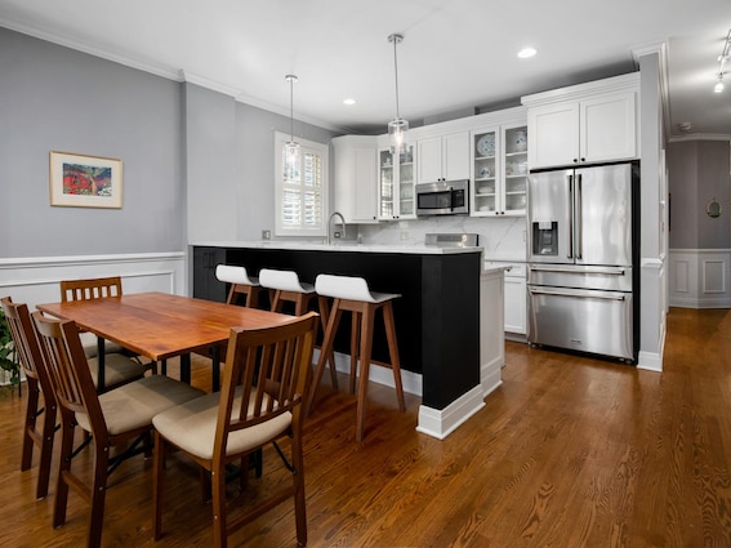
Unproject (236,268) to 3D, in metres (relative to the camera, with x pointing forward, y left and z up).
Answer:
(3.29, 0.97, 0.04)

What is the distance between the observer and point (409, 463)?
2.21 metres

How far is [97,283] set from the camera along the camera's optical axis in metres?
2.91

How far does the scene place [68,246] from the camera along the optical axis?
3.53 meters

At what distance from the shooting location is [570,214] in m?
4.16

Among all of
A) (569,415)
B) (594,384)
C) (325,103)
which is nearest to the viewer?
(569,415)

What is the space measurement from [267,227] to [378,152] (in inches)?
74.3

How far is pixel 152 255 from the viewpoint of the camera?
4.04m

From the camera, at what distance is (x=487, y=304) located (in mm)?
3121

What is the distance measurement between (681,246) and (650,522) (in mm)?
6872

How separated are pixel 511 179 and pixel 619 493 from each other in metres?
3.64

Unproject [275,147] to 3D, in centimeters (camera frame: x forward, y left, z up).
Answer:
(526, 108, 151)

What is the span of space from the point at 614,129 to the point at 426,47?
1821 millimetres

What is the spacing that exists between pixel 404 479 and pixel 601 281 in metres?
2.90

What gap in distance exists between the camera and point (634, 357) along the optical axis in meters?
3.96

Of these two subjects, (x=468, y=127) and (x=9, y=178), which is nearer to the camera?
(x=9, y=178)

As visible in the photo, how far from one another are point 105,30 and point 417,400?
3.61 metres

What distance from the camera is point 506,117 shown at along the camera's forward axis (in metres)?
4.85

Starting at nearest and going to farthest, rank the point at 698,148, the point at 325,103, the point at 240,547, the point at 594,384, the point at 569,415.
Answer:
the point at 240,547
the point at 569,415
the point at 594,384
the point at 325,103
the point at 698,148

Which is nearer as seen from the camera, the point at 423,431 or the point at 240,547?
the point at 240,547

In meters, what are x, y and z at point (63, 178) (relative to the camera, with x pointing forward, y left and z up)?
(3.46, 2.41, 0.76)

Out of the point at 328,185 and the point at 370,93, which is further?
the point at 328,185

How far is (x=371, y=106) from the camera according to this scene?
5.27m
